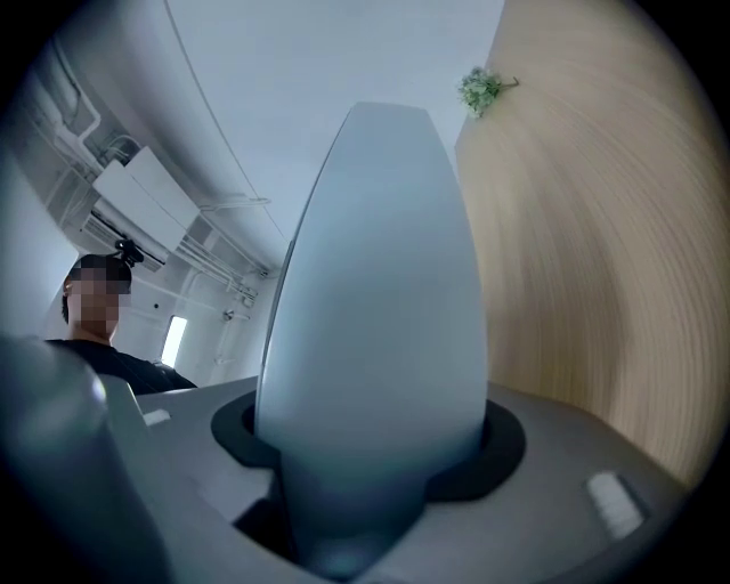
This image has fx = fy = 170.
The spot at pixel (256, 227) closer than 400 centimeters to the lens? yes
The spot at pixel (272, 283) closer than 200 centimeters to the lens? no
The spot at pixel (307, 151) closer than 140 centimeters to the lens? yes
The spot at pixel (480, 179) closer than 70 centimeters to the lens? yes
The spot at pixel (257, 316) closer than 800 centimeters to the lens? yes
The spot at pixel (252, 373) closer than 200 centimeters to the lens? no
